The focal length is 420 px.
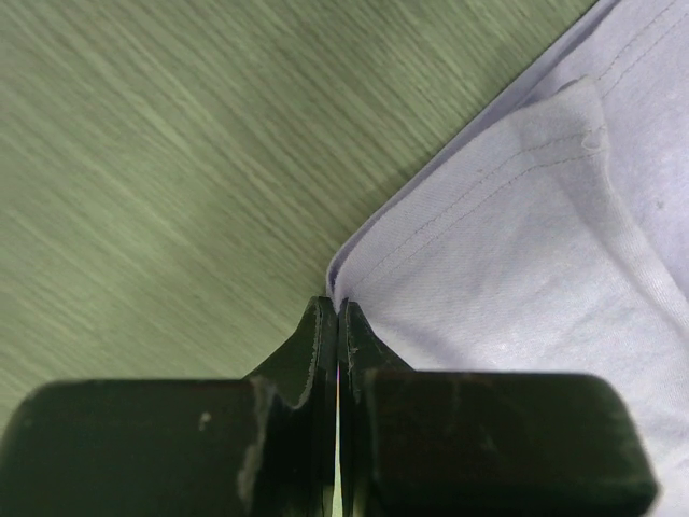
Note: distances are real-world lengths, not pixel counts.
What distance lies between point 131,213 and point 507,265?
0.134 metres

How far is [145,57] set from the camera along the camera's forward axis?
13.1 cm

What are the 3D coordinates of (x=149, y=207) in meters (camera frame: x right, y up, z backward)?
(-0.067, 0.018, -0.144)

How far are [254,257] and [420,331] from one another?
6.7 centimetres

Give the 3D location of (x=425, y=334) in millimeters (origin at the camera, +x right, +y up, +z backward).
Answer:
(30, -28, -160)

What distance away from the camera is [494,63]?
136mm

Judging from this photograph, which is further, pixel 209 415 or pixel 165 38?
pixel 165 38

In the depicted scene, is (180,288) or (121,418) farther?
(180,288)

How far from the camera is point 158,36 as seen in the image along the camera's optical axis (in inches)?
5.09

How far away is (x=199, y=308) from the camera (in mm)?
155

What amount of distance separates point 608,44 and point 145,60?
0.149 meters

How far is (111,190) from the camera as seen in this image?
0.141 metres

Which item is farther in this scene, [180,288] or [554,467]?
[180,288]

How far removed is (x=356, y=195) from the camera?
0.480 ft

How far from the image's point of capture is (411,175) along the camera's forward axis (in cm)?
14.5

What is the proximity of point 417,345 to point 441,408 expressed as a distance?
0.433 feet

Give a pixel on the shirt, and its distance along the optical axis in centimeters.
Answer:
(517, 238), 15.2 centimeters

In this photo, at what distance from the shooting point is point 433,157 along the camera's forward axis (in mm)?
143
